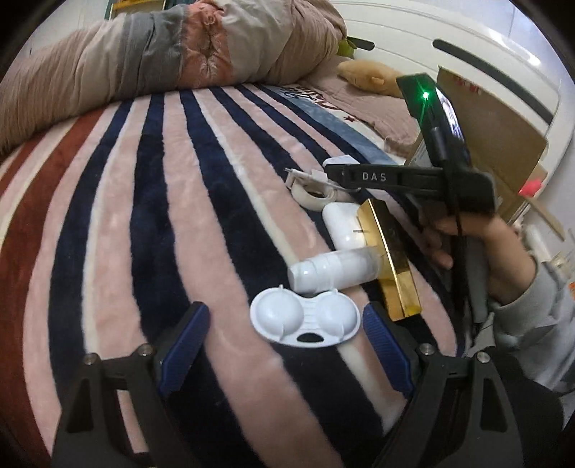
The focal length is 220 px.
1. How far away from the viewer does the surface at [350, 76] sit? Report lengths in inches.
~15.9in
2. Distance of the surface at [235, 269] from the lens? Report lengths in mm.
~133mm
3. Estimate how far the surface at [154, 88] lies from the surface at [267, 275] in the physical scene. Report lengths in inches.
~19.9in
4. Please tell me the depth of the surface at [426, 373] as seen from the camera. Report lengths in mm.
~55mm
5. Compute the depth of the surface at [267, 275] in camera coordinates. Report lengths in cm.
~13.6cm
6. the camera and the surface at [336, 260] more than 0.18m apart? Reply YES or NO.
NO
